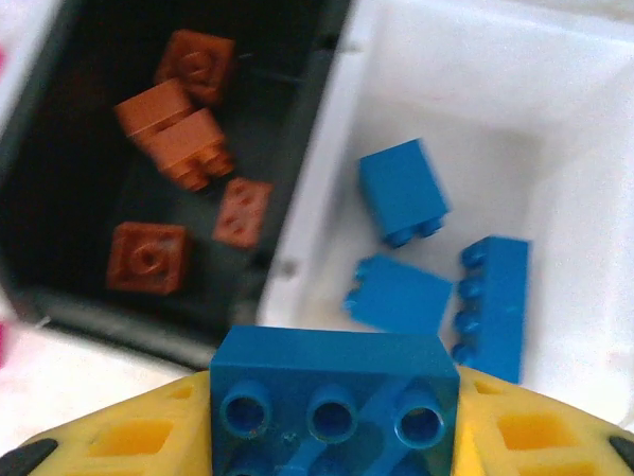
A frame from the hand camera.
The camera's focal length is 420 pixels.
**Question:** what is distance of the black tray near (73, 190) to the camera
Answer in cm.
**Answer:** 19.3cm

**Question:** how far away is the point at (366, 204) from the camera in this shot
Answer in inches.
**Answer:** 8.8in

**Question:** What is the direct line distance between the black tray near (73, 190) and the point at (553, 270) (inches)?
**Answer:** 8.9in

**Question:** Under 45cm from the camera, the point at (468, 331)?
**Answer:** yes

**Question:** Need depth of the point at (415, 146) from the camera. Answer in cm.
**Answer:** 19.7cm

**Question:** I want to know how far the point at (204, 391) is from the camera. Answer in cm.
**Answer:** 8.0cm

